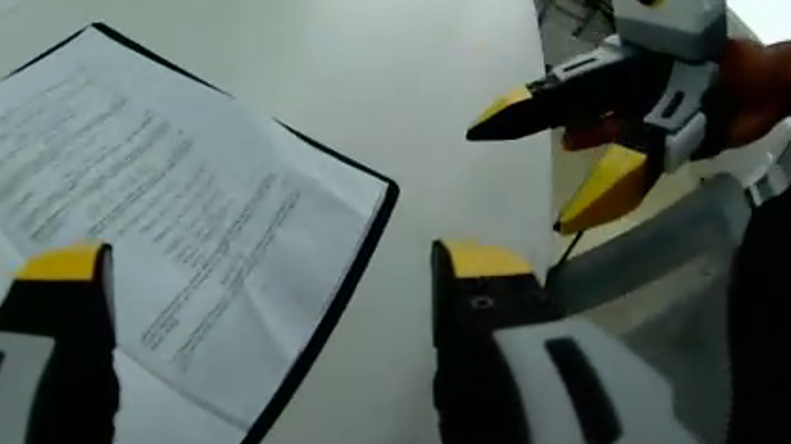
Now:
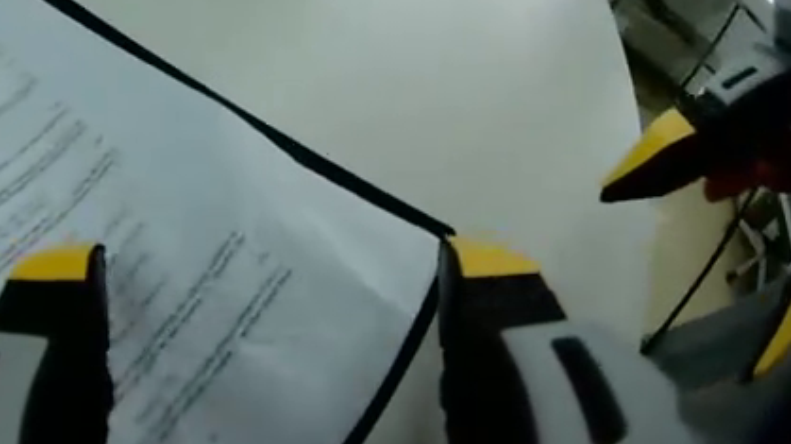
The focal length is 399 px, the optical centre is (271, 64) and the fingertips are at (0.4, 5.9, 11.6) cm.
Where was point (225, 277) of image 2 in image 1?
[266, 197]
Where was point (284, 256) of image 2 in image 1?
[297, 185]
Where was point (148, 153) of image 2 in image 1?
[215, 137]
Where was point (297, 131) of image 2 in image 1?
[299, 125]
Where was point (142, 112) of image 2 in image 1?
[205, 114]
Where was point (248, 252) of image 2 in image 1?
[277, 183]
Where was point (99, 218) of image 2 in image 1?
[186, 174]
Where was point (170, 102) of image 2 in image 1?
[223, 107]
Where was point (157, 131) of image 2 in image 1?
[216, 124]
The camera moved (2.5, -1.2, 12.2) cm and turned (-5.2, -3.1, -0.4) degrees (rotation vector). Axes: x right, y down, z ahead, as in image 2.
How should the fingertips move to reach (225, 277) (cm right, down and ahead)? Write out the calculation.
Same point in image 1: (266, 197)
Lens distortion: too large to triangulate
Depth by eye ~ 12.3 cm
Right of the camera ~ -1.6 cm
Down from the camera ~ 7.3 cm
From the fingertips = (right, down, depth) - fingertips = (-1.6, 7.3, 12.3) - (0.4, 5.9, 11.6) = (-2.0, 1.4, 0.7) cm
Would closing now pinch that exact spot? maybe
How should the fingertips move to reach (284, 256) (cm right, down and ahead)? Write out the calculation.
Same point in image 1: (297, 185)
Lens distortion: large, but it has little effect on this depth
With the camera's turn undone = (297, 185) rotated by (5.2, 3.1, 0.4) degrees = (317, 147)
Parallax in y = 147 - 256 = -109 px
Pixels from centre = 147 - 64 = 83 px
Depth = (focal length * move down - pixels from centre * move ahead) / parallax = (399 * (-1.2) - 83 * 12.2) / (-109) = (-478.8 - 1012.6) / (-109) = -1491.4 / (-109) = 13.7 cm
Right of the camera ~ 0.5 cm
Down from the camera ~ 7.2 cm
From the fingertips = (right, down, depth) - fingertips = (0.5, 7.2, 13.7) - (0.4, 5.9, 11.6) = (0.1, 1.3, 2.1) cm
Would closing now pinch that exact spot? no
